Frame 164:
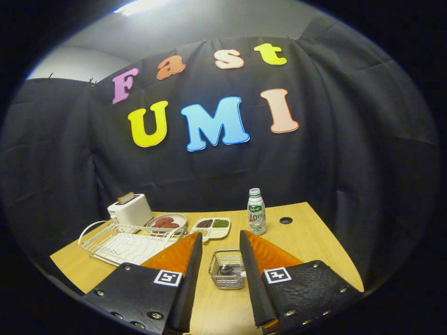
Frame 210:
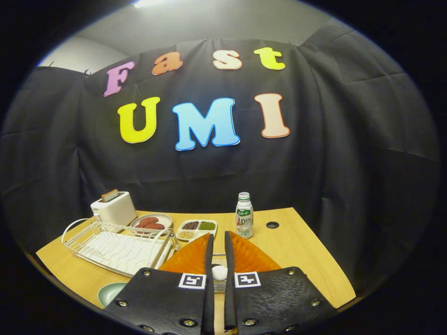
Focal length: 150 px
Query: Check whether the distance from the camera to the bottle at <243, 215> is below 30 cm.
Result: no
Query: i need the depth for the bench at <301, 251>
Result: 36.7 cm
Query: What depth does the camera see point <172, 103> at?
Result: 75.7 cm
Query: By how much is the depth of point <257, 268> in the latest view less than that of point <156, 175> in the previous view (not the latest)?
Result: 79.3 cm
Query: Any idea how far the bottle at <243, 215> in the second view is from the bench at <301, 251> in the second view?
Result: 24.0 cm
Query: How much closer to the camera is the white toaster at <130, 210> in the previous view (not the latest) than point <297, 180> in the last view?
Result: 21.9 cm
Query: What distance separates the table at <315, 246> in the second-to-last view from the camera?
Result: 34.5 cm
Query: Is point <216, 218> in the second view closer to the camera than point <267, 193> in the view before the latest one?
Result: yes
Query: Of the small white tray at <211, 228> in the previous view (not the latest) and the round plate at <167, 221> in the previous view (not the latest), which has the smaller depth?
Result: the small white tray
